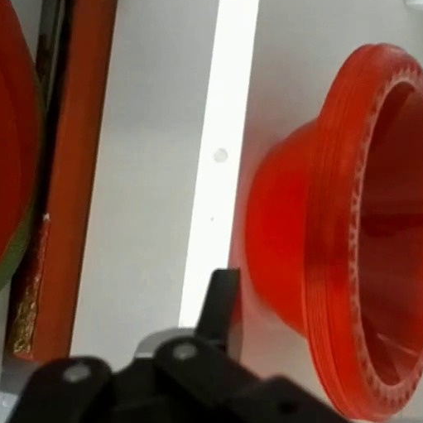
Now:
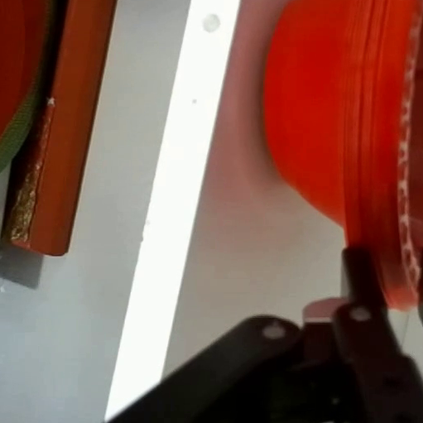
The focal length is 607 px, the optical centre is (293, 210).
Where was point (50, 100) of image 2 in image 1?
[45, 216]
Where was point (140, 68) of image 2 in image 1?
[127, 177]
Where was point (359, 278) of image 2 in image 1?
on the gripper
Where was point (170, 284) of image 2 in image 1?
hidden
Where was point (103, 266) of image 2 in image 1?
hidden
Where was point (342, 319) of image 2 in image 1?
on the gripper
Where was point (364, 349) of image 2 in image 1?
on the gripper
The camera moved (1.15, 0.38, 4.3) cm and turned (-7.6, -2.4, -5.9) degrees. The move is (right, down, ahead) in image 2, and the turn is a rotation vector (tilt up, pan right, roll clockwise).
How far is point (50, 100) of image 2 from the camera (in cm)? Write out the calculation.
Match in image 1: (45, 216)
Lens distortion: small
With the camera's turn undone = (45, 216) rotated by (7.6, 2.4, 5.9) degrees = (77, 112)
Parallax in x = 77 - 50 = 27 px
Pixels from centre = 77 - 293 = -216 px
Depth = (focal length * move right - pixels from centre * move ahead) / parallax = (607 * 1.15 - (-216) * 4.3) / 27 = (698.05 - (-928.8)) / 27 = 1626.85 / 27 = 60.3 cm
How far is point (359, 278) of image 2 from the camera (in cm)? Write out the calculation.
Match in image 1: it moves with the camera, so can't triangulate
Depth by eye: about 14.6 cm
